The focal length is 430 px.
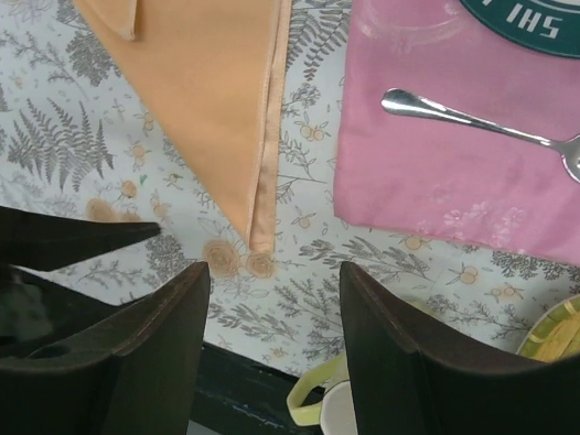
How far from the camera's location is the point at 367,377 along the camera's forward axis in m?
0.10

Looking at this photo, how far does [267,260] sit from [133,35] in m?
0.22

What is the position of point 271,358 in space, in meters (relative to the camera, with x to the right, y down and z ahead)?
(-0.018, 0.143, 0.438)

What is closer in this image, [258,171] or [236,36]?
[236,36]

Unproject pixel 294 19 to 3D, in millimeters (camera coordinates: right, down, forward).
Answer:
(4, -143, 310)

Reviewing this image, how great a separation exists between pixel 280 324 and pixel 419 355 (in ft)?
1.17

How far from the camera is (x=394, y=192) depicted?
0.32 metres

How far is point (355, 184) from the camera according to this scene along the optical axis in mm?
325

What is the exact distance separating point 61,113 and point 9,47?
0.273 feet

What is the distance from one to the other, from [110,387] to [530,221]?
297mm

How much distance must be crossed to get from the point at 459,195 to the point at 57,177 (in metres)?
0.40

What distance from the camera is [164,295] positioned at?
0.355 ft

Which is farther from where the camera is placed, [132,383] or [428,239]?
[428,239]

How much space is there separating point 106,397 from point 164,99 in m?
0.34

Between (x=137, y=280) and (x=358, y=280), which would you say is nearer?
(x=358, y=280)

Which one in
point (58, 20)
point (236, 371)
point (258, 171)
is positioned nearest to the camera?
point (258, 171)

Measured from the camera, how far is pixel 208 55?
0.34m

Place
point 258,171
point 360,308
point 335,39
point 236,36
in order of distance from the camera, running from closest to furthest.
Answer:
point 360,308 < point 335,39 < point 236,36 < point 258,171

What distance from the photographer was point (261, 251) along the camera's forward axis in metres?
0.39

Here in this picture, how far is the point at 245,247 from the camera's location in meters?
0.40

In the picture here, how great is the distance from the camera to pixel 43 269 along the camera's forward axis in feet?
0.81

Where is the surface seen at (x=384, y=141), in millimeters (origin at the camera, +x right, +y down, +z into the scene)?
(67, -54, 312)

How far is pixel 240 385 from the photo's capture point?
1.544 ft
